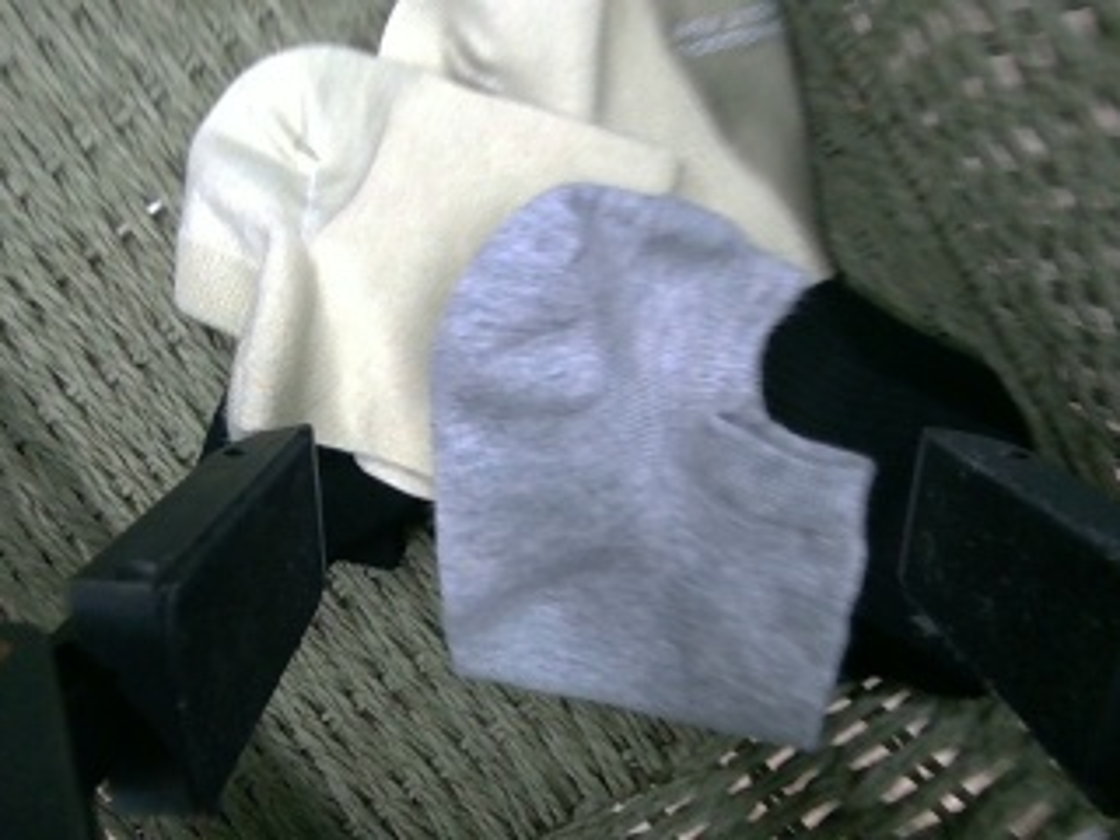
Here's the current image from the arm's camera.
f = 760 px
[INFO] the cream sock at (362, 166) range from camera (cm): 15.5
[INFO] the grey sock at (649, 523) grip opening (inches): 2.9
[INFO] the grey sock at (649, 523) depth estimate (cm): 14.0
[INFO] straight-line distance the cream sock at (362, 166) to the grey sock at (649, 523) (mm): 92
